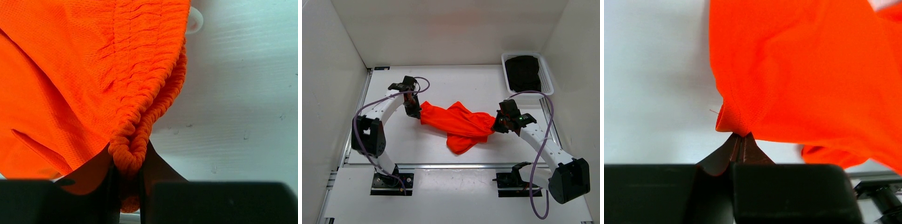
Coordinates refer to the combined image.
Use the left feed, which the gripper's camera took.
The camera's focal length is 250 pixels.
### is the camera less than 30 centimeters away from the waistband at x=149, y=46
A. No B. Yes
B. Yes

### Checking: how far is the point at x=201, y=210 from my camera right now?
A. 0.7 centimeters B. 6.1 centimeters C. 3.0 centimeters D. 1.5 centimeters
C. 3.0 centimeters

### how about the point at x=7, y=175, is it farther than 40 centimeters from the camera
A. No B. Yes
A. No

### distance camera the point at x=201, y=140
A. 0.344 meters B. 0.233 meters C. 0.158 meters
B. 0.233 meters

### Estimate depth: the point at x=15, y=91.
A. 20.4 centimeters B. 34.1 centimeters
A. 20.4 centimeters

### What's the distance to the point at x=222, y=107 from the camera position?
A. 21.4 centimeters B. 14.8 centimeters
A. 21.4 centimeters

